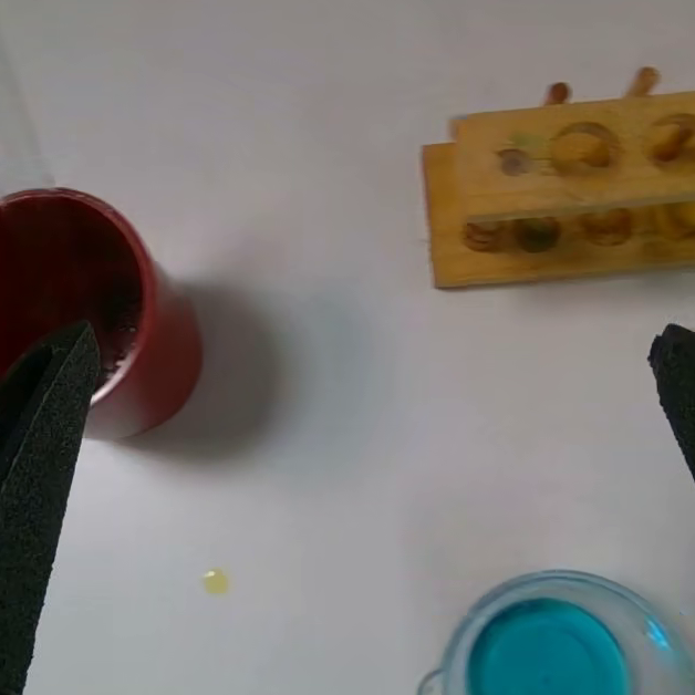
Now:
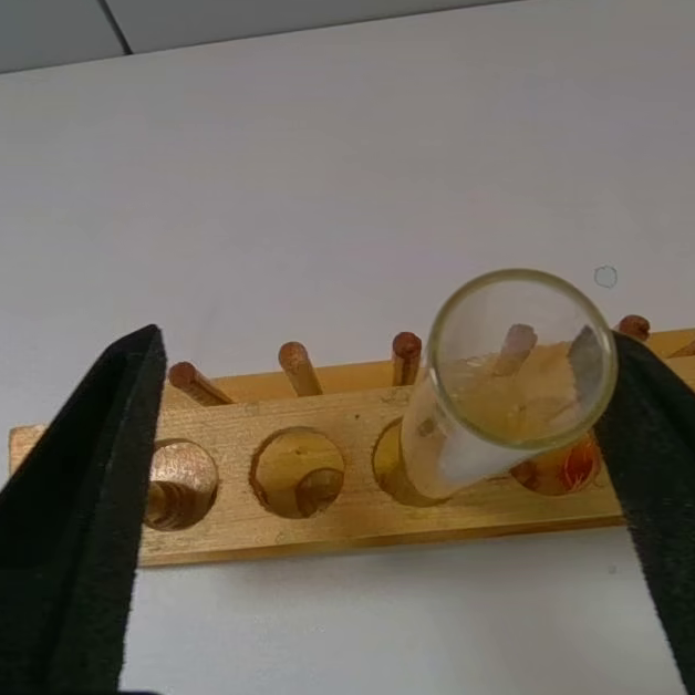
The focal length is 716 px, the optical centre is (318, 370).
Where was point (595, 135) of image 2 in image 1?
out of view
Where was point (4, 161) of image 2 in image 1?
out of view
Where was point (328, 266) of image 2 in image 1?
[580, 57]
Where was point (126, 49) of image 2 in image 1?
out of view
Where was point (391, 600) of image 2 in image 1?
[649, 314]
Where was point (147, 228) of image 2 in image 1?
[418, 25]
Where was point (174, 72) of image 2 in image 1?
out of view
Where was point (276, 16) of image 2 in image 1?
out of view
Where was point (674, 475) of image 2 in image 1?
on the gripper
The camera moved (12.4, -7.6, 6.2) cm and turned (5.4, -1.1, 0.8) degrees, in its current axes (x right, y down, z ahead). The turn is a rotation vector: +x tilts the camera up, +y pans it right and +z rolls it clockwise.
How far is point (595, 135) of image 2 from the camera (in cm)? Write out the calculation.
Match in image 1: out of view, so can't triangulate
Estimated depth ≈ 28.6 cm
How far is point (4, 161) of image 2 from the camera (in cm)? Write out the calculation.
Match in image 1: out of view, so can't triangulate
Estimated depth ≈ 31.5 cm
